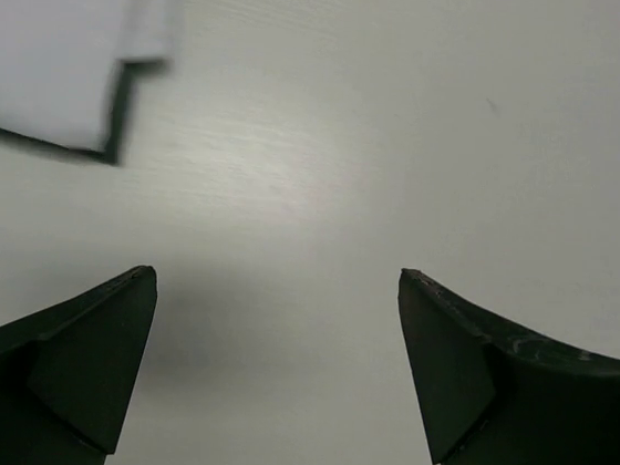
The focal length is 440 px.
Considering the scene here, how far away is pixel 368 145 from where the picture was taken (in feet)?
1.12

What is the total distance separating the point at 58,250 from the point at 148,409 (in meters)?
0.13

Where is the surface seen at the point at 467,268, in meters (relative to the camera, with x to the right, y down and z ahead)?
(0.133, 0.030, 0.372)

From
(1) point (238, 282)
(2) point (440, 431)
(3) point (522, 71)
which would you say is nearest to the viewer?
(2) point (440, 431)

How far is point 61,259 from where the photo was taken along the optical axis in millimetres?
286

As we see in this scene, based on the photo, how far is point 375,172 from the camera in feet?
1.13

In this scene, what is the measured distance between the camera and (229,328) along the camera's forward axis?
0.32 metres

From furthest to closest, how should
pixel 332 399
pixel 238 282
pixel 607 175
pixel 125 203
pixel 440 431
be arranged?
pixel 607 175, pixel 332 399, pixel 238 282, pixel 125 203, pixel 440 431

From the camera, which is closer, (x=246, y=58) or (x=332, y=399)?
(x=246, y=58)

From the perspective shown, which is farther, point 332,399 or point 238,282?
point 332,399

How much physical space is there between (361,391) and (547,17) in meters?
0.36

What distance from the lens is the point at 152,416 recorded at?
0.31 m

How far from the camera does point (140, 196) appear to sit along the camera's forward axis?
0.977 ft

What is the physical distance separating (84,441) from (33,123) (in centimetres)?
21.2

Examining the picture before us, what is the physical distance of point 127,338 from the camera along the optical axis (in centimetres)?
12.4

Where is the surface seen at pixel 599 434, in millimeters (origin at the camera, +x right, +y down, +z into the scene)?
(37, 26, 57)

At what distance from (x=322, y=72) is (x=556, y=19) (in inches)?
8.75

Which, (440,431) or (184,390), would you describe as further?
(184,390)

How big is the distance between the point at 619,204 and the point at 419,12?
0.26 m

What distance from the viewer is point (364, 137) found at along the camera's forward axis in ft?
1.12

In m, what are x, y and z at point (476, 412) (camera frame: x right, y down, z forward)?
(0.033, 0.036, 0.087)

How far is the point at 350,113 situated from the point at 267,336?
0.596 feet

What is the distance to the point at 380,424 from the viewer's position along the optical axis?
35.8 cm
